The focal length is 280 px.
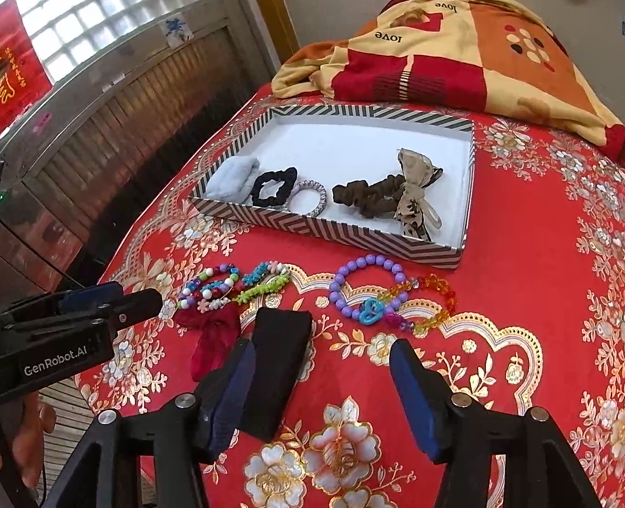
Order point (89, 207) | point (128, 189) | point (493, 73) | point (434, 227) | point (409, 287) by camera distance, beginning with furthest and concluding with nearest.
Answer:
point (128, 189) > point (89, 207) > point (493, 73) > point (434, 227) > point (409, 287)

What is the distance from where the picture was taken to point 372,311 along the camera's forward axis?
0.219 m

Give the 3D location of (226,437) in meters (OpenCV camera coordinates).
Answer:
(-0.028, 0.057, 0.072)

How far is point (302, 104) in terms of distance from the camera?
0.503 metres

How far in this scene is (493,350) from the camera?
0.186 meters

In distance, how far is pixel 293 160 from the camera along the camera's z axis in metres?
0.386

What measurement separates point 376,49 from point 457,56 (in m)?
0.163

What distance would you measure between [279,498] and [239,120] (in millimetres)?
622

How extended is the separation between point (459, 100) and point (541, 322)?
1.199ft

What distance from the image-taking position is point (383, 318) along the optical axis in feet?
0.729

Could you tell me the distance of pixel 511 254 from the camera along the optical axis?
0.747 feet

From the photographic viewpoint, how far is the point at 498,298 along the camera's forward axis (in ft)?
0.686

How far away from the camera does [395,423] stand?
178 mm

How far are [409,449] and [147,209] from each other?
1.694ft

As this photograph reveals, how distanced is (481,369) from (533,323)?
0.068 meters

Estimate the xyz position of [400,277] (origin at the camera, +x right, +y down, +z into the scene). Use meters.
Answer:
(0.077, 0.020, 0.238)

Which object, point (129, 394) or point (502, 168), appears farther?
point (502, 168)

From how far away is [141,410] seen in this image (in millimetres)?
229

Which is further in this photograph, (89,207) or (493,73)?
(89,207)

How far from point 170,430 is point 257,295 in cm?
21.5

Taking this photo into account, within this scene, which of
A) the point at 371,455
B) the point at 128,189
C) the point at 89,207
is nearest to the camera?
the point at 371,455

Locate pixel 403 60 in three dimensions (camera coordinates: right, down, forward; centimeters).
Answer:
(16.7, -36.9, 42.1)
